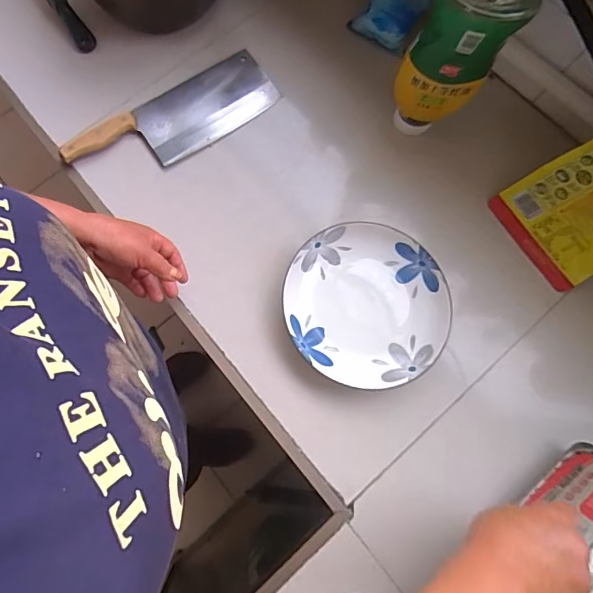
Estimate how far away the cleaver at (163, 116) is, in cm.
67.8
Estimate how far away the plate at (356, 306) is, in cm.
58.0
